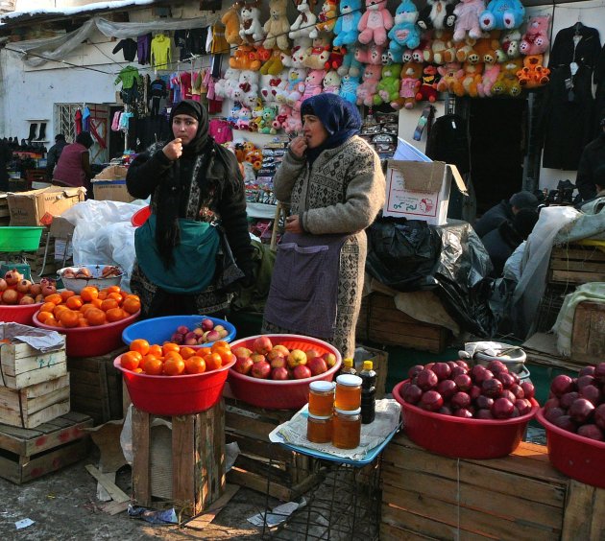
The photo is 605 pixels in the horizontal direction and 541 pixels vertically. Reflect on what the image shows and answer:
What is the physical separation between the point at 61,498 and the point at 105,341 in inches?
36.5

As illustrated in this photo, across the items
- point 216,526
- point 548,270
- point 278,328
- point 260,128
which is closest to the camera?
point 216,526

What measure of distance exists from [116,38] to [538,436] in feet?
39.0

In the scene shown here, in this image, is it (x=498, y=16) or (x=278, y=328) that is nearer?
(x=278, y=328)

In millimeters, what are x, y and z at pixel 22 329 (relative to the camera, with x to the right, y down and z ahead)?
(-1588, 335, 3621)

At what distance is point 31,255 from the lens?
7.69 meters

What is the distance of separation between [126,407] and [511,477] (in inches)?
80.8

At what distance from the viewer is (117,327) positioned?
3816 millimetres

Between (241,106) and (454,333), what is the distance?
7.11 meters

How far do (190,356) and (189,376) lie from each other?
24cm

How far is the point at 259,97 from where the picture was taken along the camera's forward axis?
1047cm

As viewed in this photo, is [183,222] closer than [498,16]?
Yes

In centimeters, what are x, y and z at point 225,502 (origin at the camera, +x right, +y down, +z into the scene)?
(-39, 116, 319)

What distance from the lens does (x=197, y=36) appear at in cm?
1123

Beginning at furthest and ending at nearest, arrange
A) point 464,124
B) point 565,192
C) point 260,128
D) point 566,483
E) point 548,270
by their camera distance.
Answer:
1. point 260,128
2. point 464,124
3. point 565,192
4. point 548,270
5. point 566,483

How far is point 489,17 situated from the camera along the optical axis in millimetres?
7426

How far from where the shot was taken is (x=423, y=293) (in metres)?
4.80

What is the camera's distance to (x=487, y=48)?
7738 mm

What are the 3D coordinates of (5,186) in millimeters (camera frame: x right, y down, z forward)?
(-5275, -1491, 11328)

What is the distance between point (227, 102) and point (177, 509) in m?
9.10

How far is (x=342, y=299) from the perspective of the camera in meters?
3.40

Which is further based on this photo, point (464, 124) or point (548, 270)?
point (464, 124)

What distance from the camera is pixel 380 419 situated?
2812 millimetres
